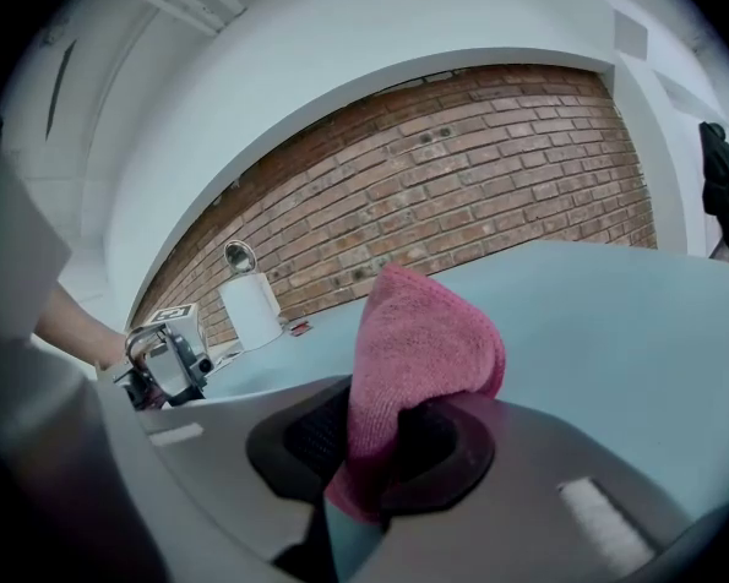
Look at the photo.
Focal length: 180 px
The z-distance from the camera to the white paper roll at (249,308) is 19.9 in.
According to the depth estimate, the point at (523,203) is 17.1 in from the camera.
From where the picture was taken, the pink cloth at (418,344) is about 3.2 in away.
